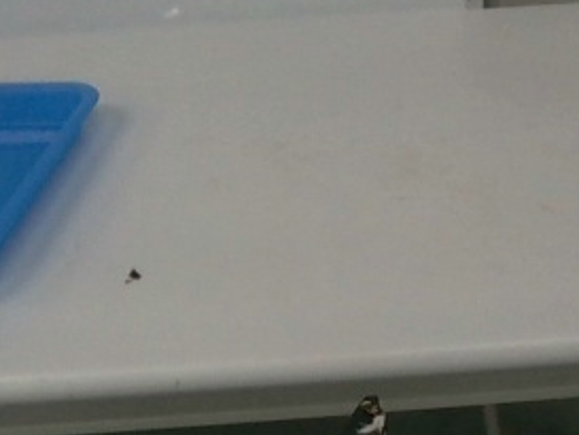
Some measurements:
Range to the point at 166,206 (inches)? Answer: That's 25.2 in.
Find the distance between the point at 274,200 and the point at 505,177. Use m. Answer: Best guess: 0.170 m.
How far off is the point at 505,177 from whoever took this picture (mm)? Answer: Looks like 621 mm.
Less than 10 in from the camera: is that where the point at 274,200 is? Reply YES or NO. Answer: NO
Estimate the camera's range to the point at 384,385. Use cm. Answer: I'd say 50.8 cm.
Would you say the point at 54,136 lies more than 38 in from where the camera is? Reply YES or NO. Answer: NO
